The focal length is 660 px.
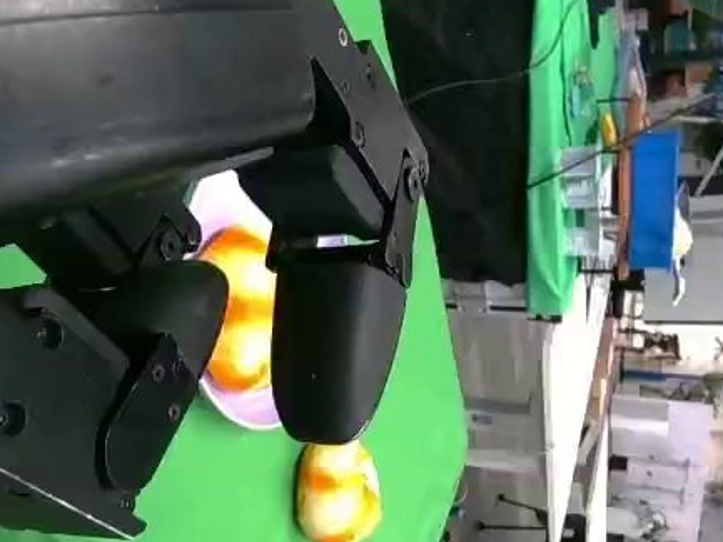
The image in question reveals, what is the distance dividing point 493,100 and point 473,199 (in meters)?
0.169

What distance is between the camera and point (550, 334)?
1209 millimetres

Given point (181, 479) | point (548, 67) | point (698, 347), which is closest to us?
point (181, 479)

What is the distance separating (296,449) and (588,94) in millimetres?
983

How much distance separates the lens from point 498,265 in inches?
45.83

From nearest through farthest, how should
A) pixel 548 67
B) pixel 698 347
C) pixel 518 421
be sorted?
pixel 548 67 < pixel 518 421 < pixel 698 347

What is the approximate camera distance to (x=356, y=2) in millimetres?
602

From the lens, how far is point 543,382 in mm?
1257

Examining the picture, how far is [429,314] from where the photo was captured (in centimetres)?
78.8

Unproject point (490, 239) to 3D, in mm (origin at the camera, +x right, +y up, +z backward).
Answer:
(218, 53, -1145)

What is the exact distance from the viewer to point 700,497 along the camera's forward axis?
5.029 meters

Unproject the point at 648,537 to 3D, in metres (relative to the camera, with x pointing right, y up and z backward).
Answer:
(1.119, -1.047, -2.550)

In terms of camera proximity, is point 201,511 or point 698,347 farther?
point 698,347

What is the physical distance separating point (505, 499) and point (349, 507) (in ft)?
10.198

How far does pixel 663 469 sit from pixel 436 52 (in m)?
5.144

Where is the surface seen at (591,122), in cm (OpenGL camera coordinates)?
(43.3, 28.0, -127.9)

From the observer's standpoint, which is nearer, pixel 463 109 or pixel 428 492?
pixel 428 492

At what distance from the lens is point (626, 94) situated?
1.524 m

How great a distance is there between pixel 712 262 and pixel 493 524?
7.230ft

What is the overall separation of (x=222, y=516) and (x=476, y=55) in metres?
0.796

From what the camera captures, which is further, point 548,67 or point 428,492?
point 548,67

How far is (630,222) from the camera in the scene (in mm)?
1156

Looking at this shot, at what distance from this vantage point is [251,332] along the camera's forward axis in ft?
1.369
